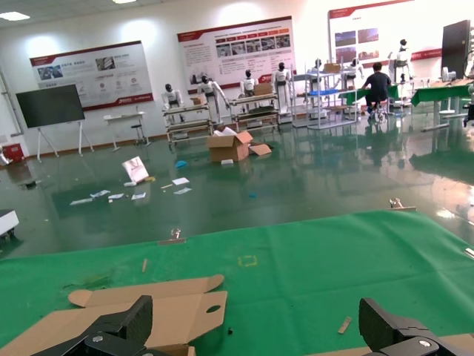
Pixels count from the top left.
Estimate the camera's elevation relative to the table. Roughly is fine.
35 cm
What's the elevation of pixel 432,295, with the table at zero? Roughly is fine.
0 cm
